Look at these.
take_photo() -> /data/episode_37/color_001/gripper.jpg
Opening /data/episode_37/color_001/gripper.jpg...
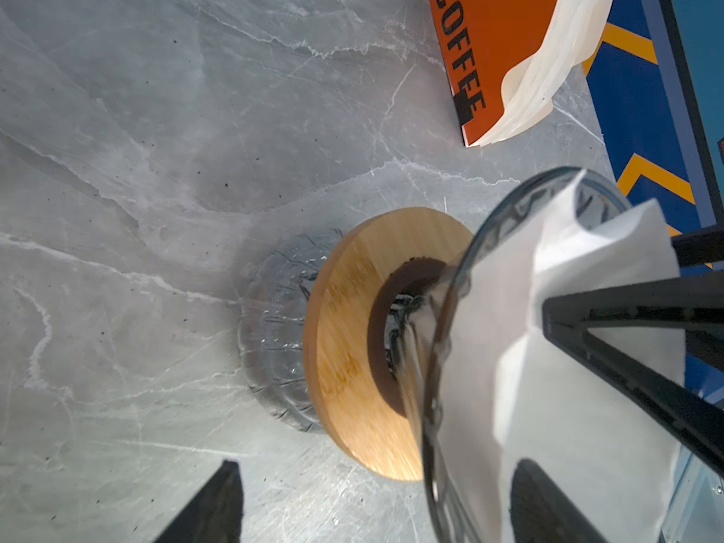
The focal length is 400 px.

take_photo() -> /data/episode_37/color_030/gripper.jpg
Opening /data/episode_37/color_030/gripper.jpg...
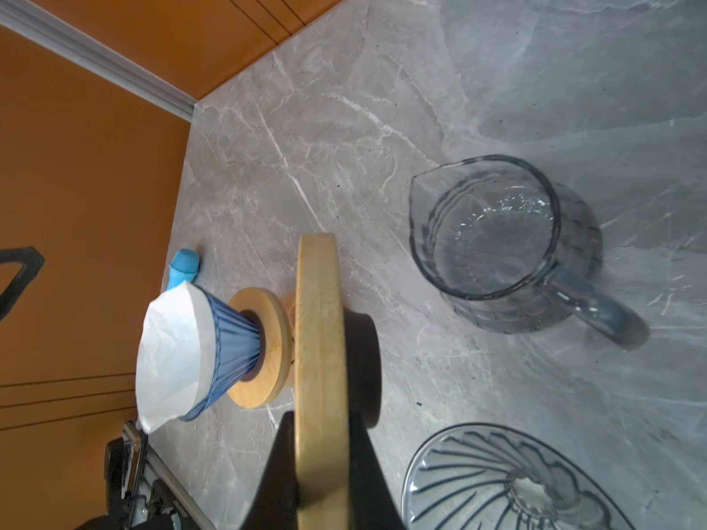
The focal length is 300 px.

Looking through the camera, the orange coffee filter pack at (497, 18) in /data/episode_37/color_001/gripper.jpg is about 26.7 centimeters away.
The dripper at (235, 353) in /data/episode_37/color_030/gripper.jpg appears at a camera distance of 21.8 centimeters.
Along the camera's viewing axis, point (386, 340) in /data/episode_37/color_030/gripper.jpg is 29.7 centimeters out.
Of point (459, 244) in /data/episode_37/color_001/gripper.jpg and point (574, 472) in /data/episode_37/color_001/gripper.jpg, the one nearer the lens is point (574, 472) in /data/episode_37/color_001/gripper.jpg.
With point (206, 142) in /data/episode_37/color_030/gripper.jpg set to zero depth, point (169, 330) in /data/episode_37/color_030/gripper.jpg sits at -36.8 centimeters.
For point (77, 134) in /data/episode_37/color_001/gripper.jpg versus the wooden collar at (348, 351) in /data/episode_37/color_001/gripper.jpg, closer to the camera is the wooden collar at (348, 351) in /data/episode_37/color_001/gripper.jpg.
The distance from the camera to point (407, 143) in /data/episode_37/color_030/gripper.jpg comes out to 31.5 centimeters.
